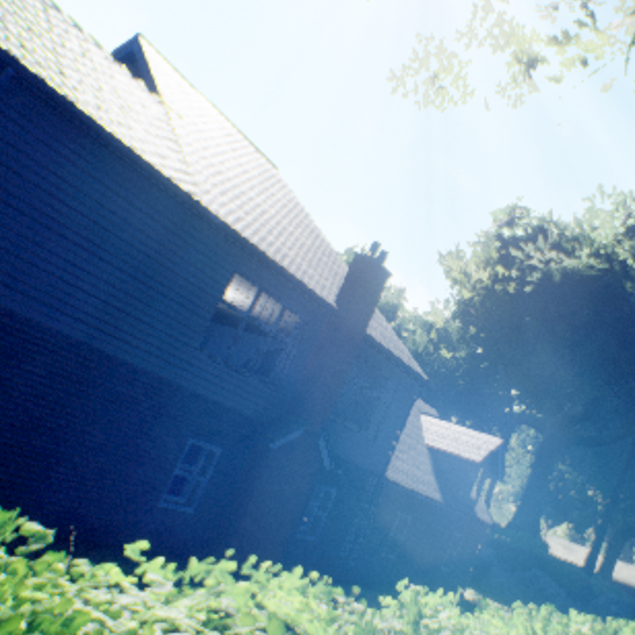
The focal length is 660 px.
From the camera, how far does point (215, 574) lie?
14.3ft

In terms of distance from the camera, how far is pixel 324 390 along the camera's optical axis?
57.1ft

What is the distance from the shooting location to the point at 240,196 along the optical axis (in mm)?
16724

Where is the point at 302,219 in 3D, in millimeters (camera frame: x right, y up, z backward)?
(-302, 2929, -20949)

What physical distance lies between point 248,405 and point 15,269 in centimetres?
613

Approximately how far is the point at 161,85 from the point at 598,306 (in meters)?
39.0

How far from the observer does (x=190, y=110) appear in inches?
708

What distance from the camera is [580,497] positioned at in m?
64.7

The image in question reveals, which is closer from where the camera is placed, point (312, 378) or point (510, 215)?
point (312, 378)

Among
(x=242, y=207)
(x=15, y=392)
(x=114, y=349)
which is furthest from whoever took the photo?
(x=242, y=207)

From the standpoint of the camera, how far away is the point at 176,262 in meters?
14.2

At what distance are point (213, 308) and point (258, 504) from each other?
4963 millimetres

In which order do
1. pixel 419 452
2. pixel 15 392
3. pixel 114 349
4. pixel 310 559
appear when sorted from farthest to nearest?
pixel 419 452, pixel 310 559, pixel 114 349, pixel 15 392

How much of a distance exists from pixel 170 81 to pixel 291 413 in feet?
29.2

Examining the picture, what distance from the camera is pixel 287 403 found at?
17341 mm

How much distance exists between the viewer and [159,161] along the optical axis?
1359 cm

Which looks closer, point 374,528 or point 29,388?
point 29,388

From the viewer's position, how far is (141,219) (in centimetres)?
1349

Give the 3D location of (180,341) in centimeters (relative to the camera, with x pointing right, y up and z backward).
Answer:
(-273, -56, -1461)

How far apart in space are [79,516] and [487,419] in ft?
154

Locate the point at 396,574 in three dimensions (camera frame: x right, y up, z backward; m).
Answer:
(2.93, -9.35, -23.18)

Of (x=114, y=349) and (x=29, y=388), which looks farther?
(x=114, y=349)

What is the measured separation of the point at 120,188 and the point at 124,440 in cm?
491
